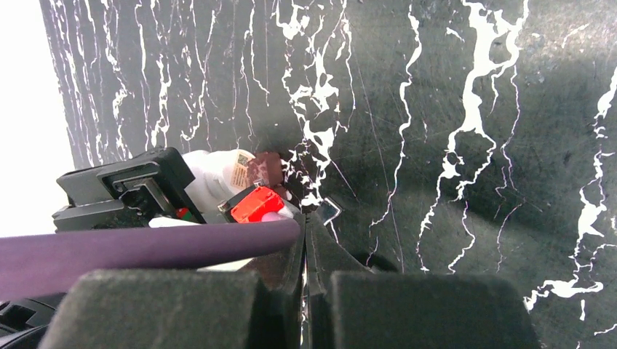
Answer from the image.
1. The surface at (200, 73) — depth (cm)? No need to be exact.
30 centimetres.
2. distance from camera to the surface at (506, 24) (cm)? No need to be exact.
15 centimetres.
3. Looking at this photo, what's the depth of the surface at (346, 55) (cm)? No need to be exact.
20 centimetres.
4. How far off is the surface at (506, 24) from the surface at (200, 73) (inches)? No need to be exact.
10 inches.
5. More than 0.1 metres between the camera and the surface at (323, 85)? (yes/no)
Yes.
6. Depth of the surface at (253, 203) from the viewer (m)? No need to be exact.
0.14 metres.
